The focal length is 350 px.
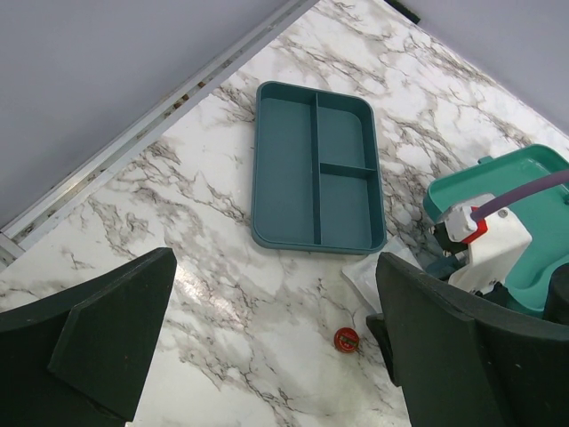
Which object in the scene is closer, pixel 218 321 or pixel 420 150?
pixel 218 321

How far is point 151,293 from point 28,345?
2.32 inches

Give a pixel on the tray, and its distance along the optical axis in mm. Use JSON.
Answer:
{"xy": [317, 169], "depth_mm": 418}

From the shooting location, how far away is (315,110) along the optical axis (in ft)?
1.48

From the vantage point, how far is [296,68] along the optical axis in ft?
1.62

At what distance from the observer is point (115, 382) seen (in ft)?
0.33

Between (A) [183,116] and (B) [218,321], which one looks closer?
(B) [218,321]

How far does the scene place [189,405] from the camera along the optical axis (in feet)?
1.03

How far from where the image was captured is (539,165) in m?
0.44

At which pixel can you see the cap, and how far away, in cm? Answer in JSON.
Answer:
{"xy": [345, 339], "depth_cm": 36.4}

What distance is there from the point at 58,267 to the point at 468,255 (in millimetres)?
354

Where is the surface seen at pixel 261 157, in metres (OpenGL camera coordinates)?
(-0.031, 0.074, -0.427)

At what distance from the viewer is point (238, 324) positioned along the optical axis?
0.35 metres

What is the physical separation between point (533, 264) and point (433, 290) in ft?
1.12

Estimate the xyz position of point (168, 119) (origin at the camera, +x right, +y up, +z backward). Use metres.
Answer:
(-0.145, 0.120, -0.425)

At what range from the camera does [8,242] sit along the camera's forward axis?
34.1cm

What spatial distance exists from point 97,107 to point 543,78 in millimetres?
668

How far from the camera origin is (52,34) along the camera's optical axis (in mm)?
281

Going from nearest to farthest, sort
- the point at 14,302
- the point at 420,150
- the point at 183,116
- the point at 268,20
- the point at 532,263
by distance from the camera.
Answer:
the point at 14,302
the point at 532,263
the point at 183,116
the point at 420,150
the point at 268,20
